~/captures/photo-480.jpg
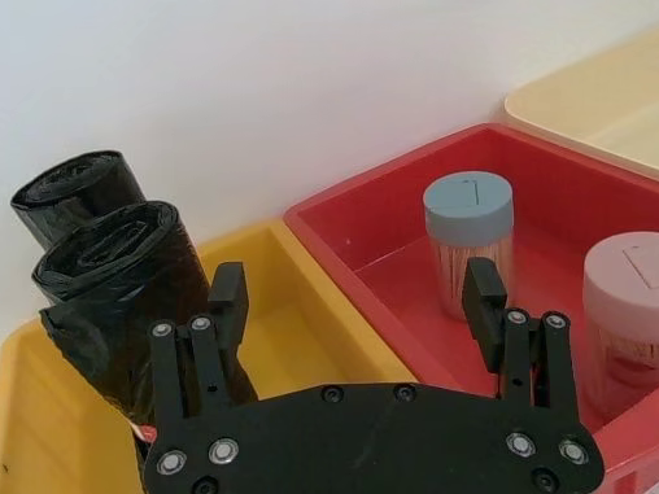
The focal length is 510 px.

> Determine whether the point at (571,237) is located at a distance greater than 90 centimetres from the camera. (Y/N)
N
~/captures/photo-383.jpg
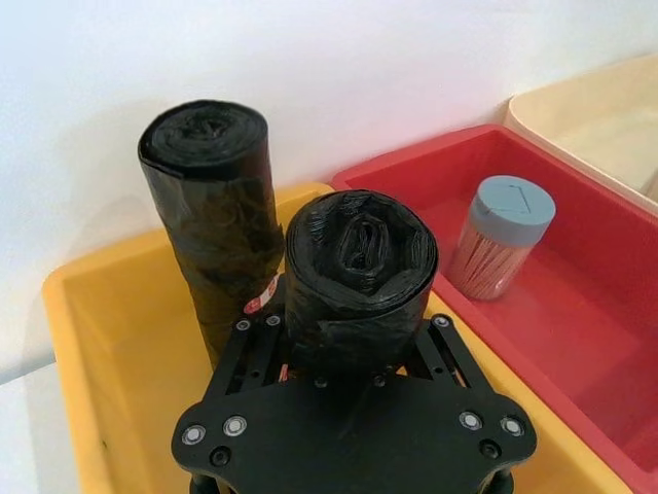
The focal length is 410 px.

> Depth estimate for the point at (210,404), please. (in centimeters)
11 centimetres, roughly.
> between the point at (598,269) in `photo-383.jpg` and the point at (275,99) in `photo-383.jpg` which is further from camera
The farther one is the point at (598,269) in `photo-383.jpg`.
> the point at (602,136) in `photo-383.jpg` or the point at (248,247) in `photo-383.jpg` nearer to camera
Pretty sure it's the point at (248,247) in `photo-383.jpg`.
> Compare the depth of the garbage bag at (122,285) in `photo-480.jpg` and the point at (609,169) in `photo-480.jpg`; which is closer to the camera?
The garbage bag at (122,285) in `photo-480.jpg` sits closer.
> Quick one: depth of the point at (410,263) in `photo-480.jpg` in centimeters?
Maybe 39 centimetres.
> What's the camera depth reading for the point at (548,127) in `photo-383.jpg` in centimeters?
Approximately 45 centimetres.
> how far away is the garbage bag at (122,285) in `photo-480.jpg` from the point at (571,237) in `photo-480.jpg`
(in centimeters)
Close to 31 centimetres.
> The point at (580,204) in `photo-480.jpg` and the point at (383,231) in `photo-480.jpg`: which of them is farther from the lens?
It's the point at (383,231) in `photo-480.jpg`.
